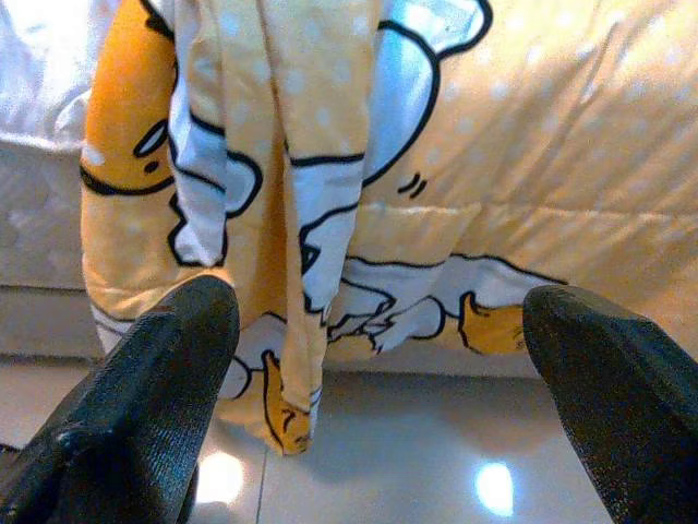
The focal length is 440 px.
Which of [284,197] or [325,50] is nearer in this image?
[325,50]

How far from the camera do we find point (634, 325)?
7.4cm

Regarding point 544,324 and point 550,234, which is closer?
point 544,324

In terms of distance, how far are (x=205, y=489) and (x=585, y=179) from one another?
65.6cm

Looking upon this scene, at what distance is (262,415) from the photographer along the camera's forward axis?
20.48 inches

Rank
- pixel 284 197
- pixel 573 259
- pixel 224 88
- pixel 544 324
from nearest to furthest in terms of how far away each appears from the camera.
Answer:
pixel 544 324 < pixel 224 88 < pixel 284 197 < pixel 573 259

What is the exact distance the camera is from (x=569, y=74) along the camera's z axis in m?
0.28

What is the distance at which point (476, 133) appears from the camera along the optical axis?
29.7 centimetres

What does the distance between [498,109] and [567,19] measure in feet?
0.22

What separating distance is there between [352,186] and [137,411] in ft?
0.80

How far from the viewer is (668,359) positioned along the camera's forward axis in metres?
0.07

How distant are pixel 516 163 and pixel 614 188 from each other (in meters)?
0.08

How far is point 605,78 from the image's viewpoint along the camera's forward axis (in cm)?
27.6

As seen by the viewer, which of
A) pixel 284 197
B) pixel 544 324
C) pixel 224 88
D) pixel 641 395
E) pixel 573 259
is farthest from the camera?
pixel 573 259

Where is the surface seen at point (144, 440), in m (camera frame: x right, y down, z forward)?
(-0.028, 0.026, 0.062)

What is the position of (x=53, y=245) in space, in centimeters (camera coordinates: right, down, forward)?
(-28.5, -1.0, 43.8)

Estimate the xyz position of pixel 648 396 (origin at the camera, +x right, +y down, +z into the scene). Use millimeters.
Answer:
(46, 21, 64)

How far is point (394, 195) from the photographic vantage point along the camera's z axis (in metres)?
0.33

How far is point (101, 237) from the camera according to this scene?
1.044 ft

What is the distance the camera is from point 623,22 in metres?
0.27

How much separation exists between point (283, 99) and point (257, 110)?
15 millimetres

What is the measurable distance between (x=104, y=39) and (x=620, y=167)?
357 mm

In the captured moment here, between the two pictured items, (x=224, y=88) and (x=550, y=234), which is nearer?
(x=224, y=88)
